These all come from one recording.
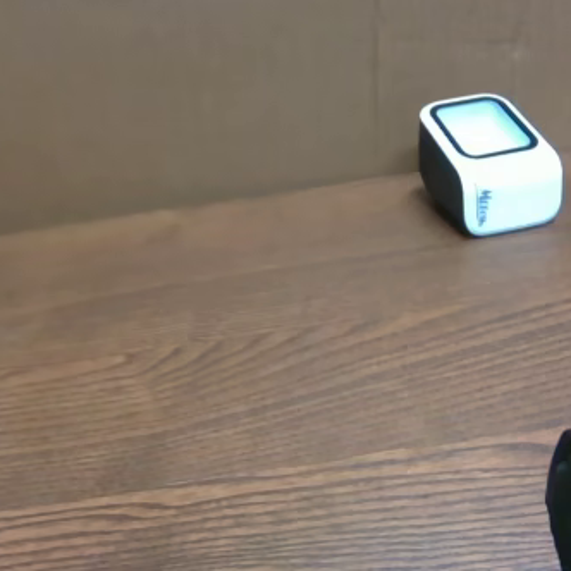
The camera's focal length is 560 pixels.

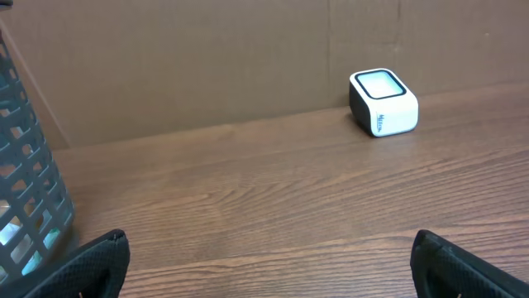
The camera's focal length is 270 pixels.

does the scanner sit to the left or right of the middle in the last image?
Right
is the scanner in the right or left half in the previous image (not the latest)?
Right
